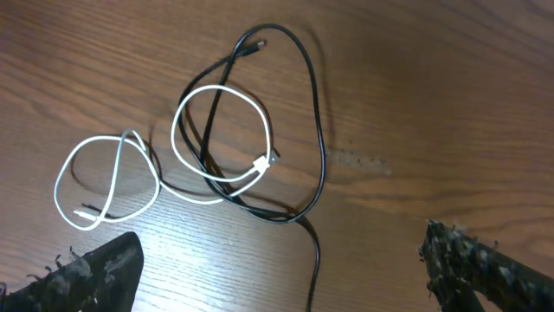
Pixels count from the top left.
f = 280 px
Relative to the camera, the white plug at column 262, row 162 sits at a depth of 30 cm.
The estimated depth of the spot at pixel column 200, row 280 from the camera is 31 cm.
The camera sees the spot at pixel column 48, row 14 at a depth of 29 cm.
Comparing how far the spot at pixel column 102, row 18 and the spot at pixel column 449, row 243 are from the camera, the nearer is the spot at pixel column 449, row 243.
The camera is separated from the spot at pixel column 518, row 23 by 31 cm.
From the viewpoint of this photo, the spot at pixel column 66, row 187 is 30 cm away.
